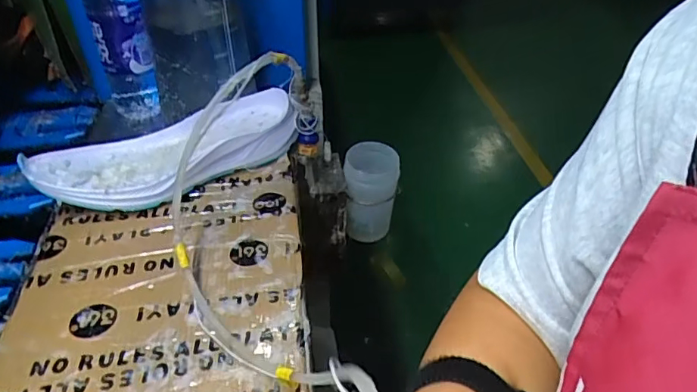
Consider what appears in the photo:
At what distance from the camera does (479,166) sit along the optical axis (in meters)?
2.233

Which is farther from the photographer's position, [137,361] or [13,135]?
[13,135]

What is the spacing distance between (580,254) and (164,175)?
40.7 cm

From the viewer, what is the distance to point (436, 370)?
27.0cm

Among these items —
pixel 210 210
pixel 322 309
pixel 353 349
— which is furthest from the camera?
pixel 353 349

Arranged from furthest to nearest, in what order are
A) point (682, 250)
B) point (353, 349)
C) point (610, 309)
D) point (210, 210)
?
1. point (353, 349)
2. point (210, 210)
3. point (610, 309)
4. point (682, 250)

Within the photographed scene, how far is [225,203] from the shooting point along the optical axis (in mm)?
529

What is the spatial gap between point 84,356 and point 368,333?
3.314ft

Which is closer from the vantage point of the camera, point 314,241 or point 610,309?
point 610,309

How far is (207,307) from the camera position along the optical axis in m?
0.416

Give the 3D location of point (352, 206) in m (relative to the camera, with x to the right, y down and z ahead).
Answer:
(0.006, 0.015, 0.691)

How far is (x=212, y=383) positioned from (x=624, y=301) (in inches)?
11.24

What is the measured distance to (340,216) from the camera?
68.4cm

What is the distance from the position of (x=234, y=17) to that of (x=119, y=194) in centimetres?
24.0

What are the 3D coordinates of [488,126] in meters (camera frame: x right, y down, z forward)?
(0.652, -0.325, 2.365)

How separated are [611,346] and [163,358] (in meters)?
0.316

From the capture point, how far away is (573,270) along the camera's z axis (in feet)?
0.800

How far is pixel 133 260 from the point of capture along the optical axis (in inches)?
18.40

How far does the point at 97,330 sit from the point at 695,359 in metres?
0.398

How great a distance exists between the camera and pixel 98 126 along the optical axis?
68.5cm

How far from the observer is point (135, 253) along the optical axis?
0.476m

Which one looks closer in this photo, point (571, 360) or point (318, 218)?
point (571, 360)

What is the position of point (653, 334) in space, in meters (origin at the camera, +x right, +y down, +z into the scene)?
(0.107, 0.049, 0.176)
